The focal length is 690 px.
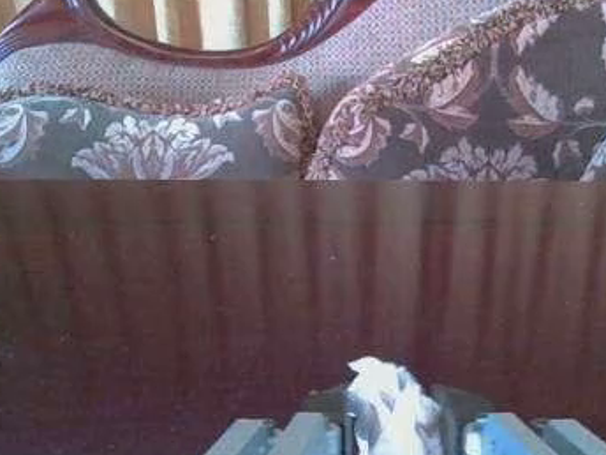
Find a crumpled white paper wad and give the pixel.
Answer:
(390, 413)

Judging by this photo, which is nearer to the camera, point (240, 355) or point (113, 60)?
point (240, 355)

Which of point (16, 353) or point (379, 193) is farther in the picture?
point (379, 193)

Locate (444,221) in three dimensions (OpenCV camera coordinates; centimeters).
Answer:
(8.5, -0.4, 40.7)

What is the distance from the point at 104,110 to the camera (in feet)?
4.745

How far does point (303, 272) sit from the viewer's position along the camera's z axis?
351mm

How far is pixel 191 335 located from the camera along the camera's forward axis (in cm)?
29.8

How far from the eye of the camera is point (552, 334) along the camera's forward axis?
11.29 inches

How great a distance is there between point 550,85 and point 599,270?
3.374ft

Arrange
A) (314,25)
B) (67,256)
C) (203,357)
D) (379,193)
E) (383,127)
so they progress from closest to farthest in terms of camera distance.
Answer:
(203,357) → (67,256) → (379,193) → (383,127) → (314,25)

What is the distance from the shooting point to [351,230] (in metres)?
0.401

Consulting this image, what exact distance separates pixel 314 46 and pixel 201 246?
126.9cm

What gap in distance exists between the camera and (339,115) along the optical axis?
1361 millimetres

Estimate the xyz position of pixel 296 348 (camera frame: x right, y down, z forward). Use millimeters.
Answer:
(-2, 50, 287)

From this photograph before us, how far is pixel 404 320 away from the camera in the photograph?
30.3 centimetres

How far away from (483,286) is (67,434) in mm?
194

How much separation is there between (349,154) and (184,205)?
92.7 cm

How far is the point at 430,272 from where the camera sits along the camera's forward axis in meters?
0.345
